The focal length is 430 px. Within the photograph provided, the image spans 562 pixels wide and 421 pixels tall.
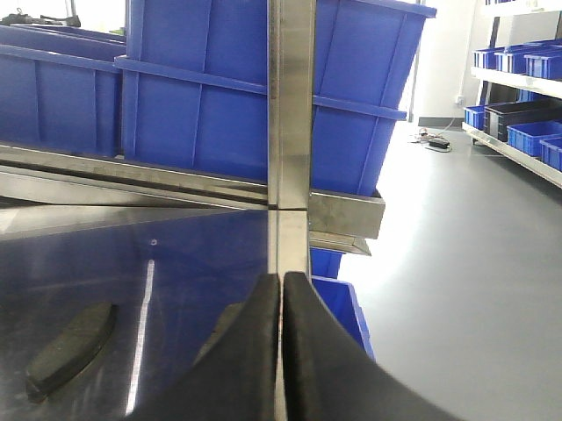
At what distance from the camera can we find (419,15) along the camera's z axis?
0.663 metres

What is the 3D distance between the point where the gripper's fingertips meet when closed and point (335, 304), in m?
1.301

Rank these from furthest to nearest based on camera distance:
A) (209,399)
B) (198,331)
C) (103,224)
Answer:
(103,224)
(198,331)
(209,399)

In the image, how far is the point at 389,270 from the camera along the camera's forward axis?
7.562 ft

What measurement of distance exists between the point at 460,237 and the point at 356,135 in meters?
2.208

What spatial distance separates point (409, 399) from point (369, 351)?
1.132m

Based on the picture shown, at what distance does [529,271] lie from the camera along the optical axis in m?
2.316

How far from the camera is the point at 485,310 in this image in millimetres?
1989

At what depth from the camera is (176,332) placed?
1.278 ft

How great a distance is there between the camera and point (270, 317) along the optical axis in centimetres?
9.2

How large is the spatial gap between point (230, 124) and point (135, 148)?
17.0 cm

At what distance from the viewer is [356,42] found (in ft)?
2.232

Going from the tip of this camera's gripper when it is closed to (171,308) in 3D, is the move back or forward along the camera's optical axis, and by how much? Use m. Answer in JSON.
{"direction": "forward", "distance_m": 0.304}

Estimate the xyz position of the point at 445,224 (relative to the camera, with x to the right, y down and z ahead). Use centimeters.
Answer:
(106.5, 17.0, 286.6)

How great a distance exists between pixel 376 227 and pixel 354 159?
0.404 ft

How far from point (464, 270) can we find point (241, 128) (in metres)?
1.954

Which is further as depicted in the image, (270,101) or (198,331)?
(270,101)

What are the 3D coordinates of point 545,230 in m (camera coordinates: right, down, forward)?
(1.663, 0.202, 2.788)

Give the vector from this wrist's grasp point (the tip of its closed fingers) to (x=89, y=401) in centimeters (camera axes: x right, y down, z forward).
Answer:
(-13.9, 11.6, 19.4)

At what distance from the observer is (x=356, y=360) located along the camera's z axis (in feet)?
0.250

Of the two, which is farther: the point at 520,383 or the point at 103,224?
the point at 520,383

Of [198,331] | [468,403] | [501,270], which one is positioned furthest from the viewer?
[501,270]

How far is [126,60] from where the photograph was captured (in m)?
0.678

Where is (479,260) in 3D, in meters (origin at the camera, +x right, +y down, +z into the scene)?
(1.077, 0.345, 2.412)

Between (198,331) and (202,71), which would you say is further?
(202,71)

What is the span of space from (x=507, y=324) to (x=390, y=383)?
212.8 centimetres

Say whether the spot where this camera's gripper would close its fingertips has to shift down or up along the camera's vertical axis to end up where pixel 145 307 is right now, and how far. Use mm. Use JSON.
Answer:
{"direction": "down", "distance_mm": 76}
